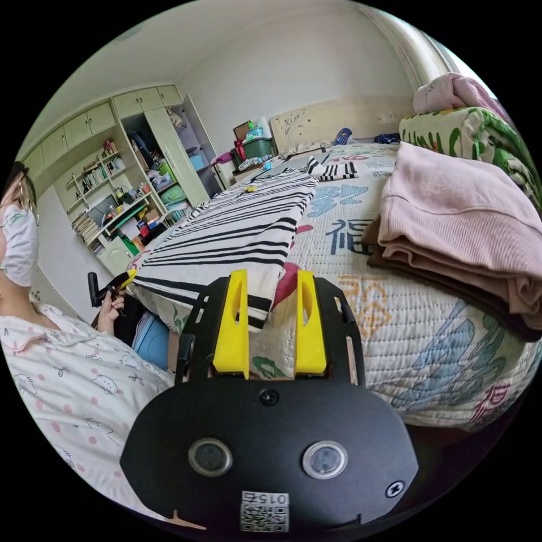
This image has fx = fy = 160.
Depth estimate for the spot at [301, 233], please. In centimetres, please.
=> It's roughly 24.0 centimetres from the lens.
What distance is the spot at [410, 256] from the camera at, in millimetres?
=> The camera is 111 millimetres from the spot at [410, 256].
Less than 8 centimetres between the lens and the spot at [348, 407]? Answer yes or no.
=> Yes.
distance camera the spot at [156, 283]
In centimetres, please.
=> About 29.6 centimetres from the camera.
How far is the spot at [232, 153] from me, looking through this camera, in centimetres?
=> About 185.3 centimetres.
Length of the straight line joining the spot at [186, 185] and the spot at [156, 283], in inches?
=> About 100.0 inches apart.
